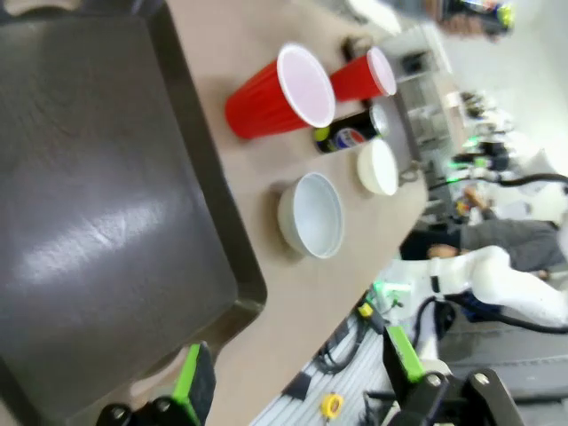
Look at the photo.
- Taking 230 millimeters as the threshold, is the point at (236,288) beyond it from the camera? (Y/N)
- Y
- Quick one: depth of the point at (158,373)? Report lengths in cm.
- 26.1 centimeters
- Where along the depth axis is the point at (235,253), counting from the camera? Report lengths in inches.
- 13.5 inches
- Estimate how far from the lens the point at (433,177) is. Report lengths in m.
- 2.446 meters
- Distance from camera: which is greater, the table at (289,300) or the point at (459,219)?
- the point at (459,219)
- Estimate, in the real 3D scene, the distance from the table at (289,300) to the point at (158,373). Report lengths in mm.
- 202 millimeters
